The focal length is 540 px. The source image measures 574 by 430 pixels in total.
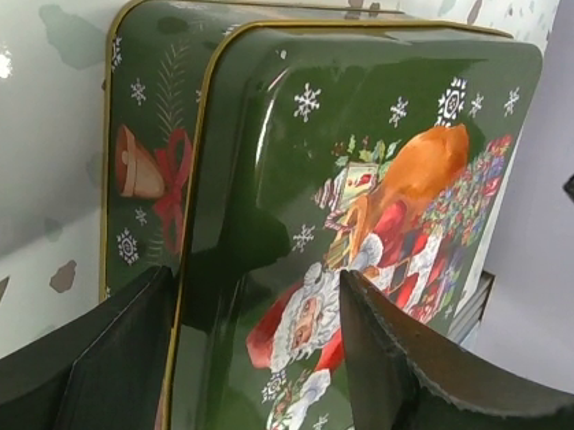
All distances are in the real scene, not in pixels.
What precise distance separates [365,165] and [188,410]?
0.278 ft

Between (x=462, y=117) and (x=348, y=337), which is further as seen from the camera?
(x=462, y=117)

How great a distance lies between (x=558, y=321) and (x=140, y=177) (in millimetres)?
626

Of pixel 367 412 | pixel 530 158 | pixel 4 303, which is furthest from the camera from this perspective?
pixel 530 158

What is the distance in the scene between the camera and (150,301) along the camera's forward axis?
0.393ft

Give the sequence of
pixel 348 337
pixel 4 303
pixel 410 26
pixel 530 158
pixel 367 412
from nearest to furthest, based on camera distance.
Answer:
pixel 367 412 < pixel 348 337 < pixel 4 303 < pixel 410 26 < pixel 530 158

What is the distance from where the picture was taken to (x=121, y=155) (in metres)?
0.152

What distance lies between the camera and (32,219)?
0.150 meters

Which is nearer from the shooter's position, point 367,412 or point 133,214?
point 367,412

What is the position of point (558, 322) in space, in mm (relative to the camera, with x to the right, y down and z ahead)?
(323, 128, 640)

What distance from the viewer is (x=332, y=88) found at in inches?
4.97

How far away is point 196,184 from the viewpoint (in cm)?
12.8

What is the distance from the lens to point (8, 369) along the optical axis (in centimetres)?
8.0

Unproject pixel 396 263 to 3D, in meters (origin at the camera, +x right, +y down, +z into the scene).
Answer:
(0.040, 0.018, 0.198)

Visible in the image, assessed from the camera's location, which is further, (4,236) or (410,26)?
(410,26)

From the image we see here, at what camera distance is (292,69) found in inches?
4.53

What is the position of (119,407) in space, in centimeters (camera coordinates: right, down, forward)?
(-3.0, 3.5, 9.8)

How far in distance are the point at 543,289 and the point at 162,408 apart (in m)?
0.580

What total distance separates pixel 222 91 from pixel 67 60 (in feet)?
0.164

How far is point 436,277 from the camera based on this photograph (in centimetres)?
24.1

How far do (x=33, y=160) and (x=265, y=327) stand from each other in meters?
0.077

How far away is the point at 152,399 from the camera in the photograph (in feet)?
0.405

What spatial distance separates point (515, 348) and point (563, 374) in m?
0.061
